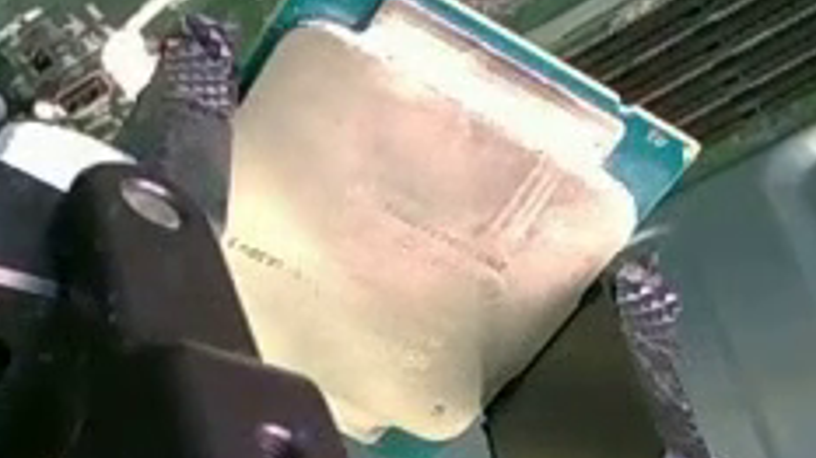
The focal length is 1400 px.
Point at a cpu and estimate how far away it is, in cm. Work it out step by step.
Pixel: (432, 235)
Endpoints: (231, 115), (568, 315)
Span in the image = sqrt((568 - 231)^2 + (315 - 115)^2) = 392 px
True span ≈ 4.1 cm
Distance = focal length * true span / span in the image = 1400 * 4.1 / 392 = 14.6 cm
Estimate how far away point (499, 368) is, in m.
0.15
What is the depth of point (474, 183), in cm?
14.3
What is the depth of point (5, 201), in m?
0.12
